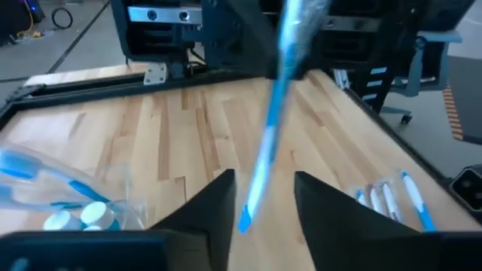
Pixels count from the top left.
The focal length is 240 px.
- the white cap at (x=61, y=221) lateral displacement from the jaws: 7 inches to the left
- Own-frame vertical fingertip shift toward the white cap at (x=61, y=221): Down
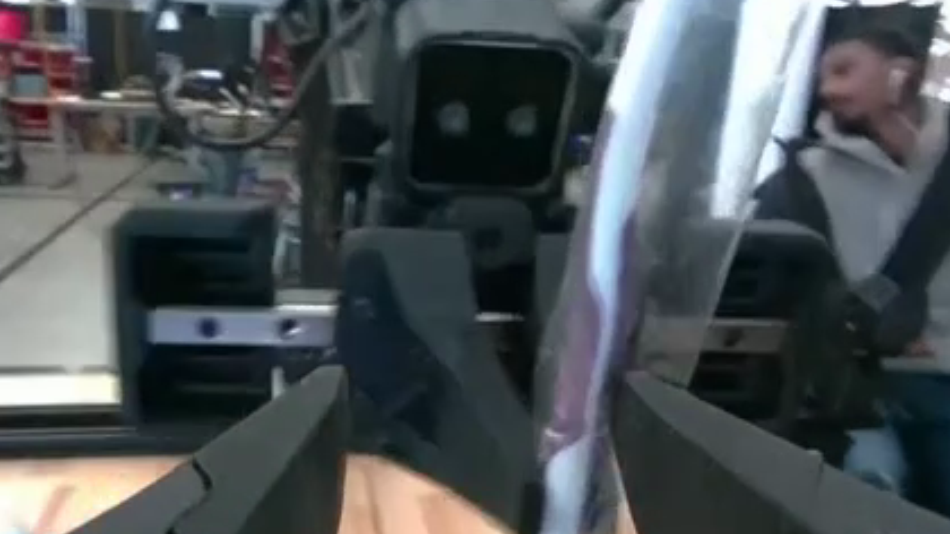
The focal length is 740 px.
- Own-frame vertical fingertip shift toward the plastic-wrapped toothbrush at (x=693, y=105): Up
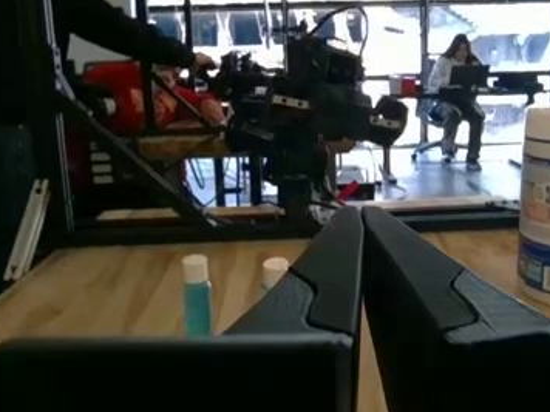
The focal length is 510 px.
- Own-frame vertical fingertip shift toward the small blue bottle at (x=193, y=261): Down
